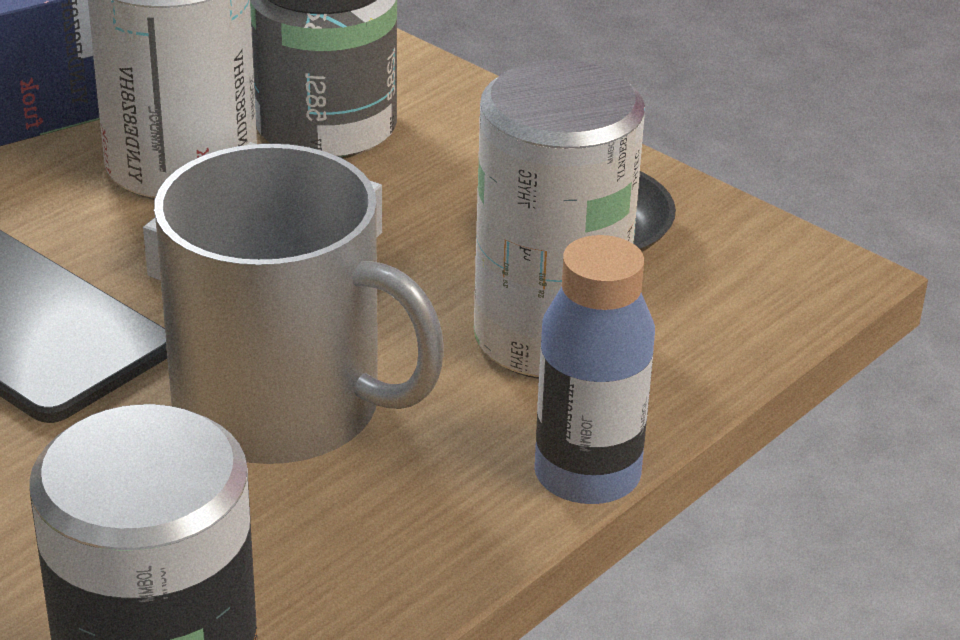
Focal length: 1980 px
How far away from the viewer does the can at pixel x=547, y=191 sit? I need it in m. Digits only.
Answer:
0.782
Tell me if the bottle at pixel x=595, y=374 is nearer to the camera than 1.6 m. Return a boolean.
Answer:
True
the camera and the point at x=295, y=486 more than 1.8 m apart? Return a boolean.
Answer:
False
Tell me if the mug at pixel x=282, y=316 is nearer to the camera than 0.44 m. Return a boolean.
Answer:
False
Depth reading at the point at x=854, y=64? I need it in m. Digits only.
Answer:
2.633
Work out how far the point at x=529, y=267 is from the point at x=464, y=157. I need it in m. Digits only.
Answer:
0.191
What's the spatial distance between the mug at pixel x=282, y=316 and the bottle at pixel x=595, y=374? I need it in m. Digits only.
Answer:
0.120
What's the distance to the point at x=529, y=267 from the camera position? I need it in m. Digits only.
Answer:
0.806
